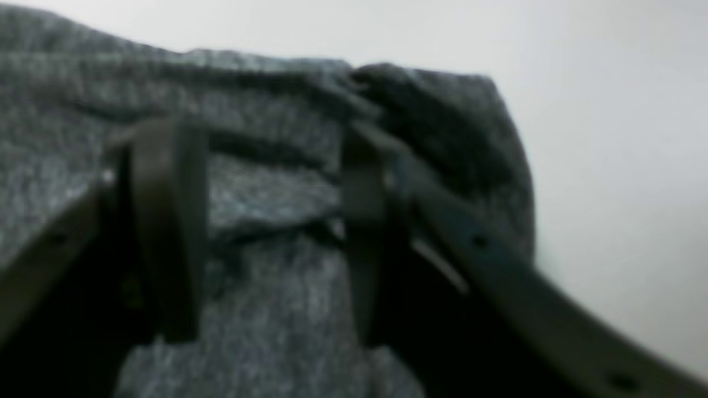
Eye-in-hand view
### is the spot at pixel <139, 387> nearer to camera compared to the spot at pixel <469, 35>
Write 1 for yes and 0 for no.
1

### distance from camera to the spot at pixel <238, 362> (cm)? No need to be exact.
14

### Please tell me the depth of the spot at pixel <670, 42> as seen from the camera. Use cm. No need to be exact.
20

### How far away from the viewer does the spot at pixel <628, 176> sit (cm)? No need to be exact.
19

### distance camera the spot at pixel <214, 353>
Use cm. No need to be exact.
14

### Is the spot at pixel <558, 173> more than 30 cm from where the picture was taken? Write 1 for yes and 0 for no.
0

